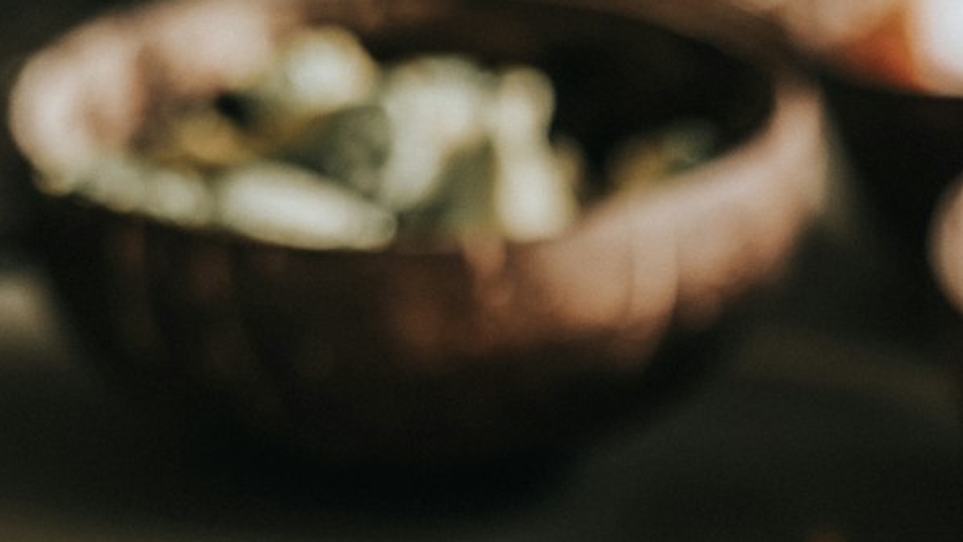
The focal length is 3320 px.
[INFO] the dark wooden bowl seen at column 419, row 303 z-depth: 563 millimetres
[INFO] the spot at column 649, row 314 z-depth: 583 millimetres
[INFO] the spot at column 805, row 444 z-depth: 640 millimetres
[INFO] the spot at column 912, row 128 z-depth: 651 millimetres
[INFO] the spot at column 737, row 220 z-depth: 588 millimetres
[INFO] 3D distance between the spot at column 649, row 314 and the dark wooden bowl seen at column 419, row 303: 44 millimetres
